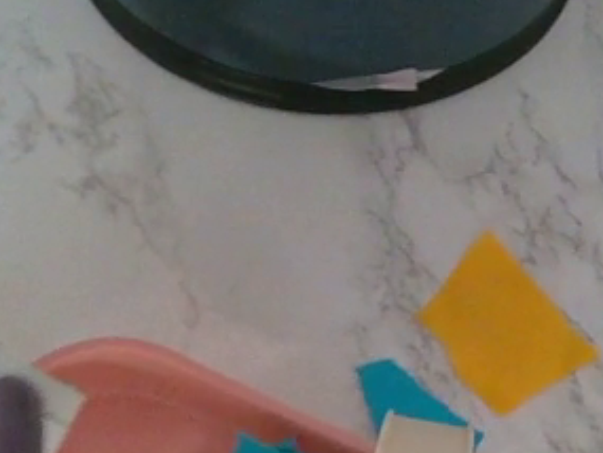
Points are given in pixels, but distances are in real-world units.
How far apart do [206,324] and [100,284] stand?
41mm

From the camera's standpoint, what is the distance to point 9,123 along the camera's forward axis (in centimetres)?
33.2

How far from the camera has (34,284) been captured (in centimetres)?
29.8

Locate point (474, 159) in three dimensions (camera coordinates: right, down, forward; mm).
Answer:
(69, -26, 328)

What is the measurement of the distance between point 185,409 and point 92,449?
3.2cm

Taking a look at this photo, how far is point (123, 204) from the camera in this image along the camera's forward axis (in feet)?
1.034

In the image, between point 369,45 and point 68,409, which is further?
point 369,45

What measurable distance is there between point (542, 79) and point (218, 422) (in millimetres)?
197

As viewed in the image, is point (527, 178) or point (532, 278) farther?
point (527, 178)

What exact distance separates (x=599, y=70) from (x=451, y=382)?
15.8 cm

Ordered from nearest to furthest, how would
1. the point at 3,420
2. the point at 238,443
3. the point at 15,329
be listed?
the point at 3,420, the point at 238,443, the point at 15,329

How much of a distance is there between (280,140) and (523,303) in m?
0.113

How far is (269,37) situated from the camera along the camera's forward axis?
1.022ft

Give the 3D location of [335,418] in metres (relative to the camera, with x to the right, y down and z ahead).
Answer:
(0.011, 0.064, 0.275)

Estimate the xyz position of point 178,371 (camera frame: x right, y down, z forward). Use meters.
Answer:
(-0.038, 0.046, 0.263)

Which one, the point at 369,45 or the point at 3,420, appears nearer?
the point at 3,420

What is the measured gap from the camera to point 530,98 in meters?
0.345

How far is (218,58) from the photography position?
0.330 meters

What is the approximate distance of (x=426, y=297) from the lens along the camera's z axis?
0.298 m

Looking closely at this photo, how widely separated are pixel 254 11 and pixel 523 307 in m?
0.143

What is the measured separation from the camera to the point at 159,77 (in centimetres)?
34.5

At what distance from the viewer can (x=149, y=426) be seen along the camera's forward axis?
0.268 metres

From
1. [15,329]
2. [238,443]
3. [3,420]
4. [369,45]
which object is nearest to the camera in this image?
[3,420]
